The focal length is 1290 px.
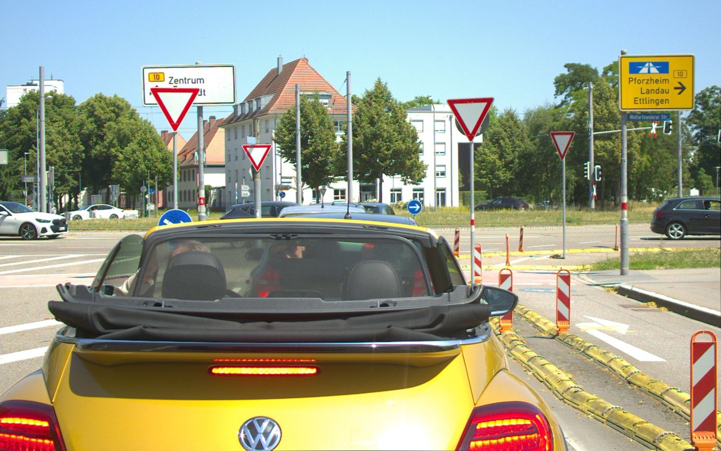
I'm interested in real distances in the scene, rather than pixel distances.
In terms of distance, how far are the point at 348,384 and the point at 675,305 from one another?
52.6 feet

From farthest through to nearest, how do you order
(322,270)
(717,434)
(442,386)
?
(717,434) > (322,270) > (442,386)

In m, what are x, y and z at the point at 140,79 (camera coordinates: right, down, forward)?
(-4.25, -2.74, 25.11)

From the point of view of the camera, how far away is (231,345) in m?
3.74

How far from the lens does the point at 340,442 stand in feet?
11.1

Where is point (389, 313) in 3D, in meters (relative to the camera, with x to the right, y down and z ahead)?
(0.11, 0.33, 4.68)

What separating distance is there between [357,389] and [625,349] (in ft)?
34.4

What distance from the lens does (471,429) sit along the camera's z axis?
3.52 m

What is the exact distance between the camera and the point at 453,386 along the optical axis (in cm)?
358

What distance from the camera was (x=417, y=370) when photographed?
343cm

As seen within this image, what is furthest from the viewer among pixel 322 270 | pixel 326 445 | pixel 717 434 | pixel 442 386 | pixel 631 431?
pixel 631 431

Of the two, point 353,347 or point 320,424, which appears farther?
point 353,347

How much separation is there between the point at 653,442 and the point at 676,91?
18546 mm

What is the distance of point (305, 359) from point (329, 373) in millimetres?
81

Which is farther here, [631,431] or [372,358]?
[631,431]

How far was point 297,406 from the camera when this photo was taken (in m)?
3.45

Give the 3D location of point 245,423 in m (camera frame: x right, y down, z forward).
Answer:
(-0.30, 0.53, 3.40)

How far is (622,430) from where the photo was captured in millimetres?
8640

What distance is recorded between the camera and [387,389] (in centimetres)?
350

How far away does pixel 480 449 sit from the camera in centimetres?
355

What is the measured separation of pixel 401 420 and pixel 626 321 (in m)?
13.8

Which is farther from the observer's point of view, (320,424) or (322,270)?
(322,270)

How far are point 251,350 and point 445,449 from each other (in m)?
0.64
